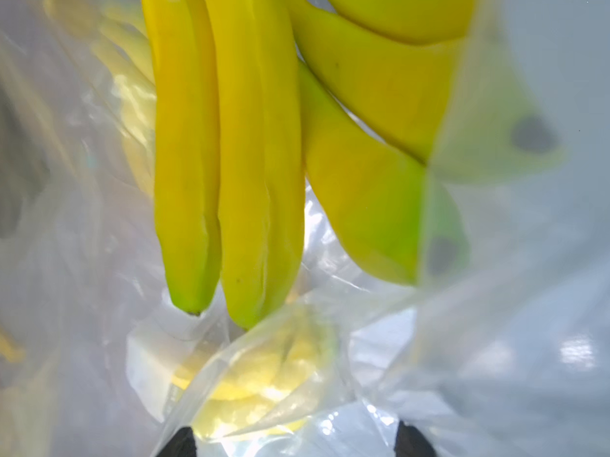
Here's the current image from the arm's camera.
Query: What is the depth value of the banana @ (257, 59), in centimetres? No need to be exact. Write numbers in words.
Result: Twelve centimetres
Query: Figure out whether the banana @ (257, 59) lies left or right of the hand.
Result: Left
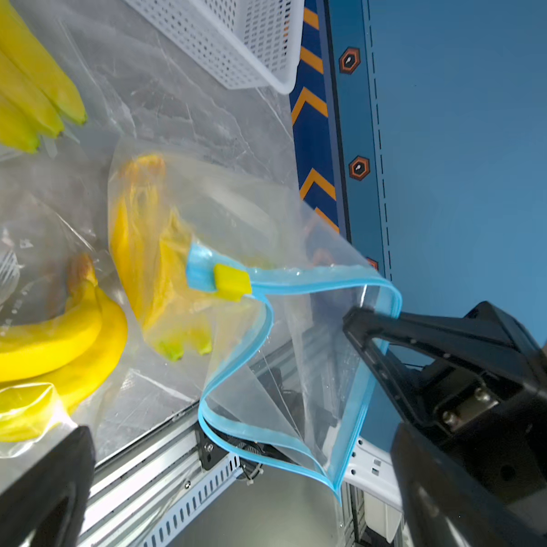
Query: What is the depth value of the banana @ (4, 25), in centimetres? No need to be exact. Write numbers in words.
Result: Twenty-six centimetres
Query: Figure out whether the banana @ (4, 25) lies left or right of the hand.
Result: Left
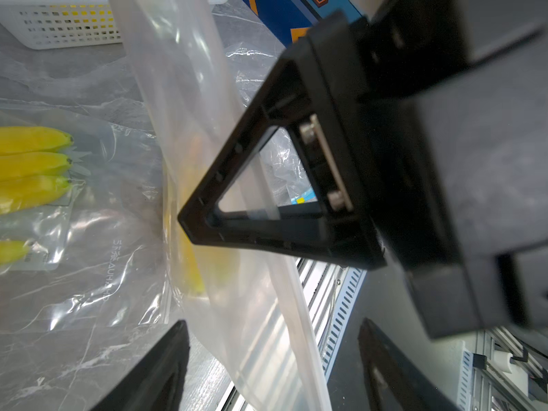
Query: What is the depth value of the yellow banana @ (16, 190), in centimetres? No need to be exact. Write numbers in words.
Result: Twenty-seven centimetres
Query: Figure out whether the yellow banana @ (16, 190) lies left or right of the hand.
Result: Left
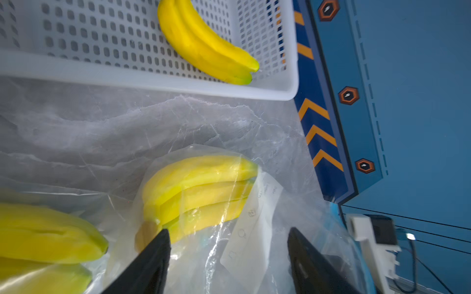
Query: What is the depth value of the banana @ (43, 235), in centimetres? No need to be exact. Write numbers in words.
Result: Fourteen centimetres
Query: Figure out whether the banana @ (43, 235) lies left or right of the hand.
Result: Left
